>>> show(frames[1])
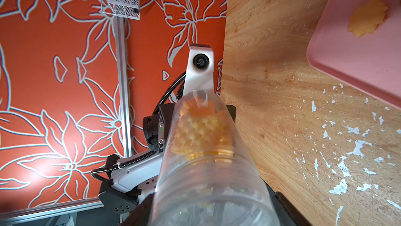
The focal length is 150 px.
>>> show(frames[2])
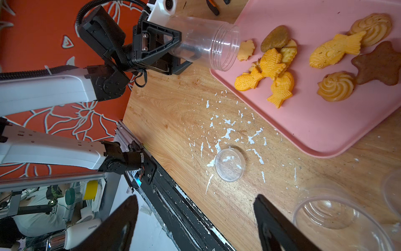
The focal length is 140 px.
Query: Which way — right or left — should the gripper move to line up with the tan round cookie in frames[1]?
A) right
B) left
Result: A
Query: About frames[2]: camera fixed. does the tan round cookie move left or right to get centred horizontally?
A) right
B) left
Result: B
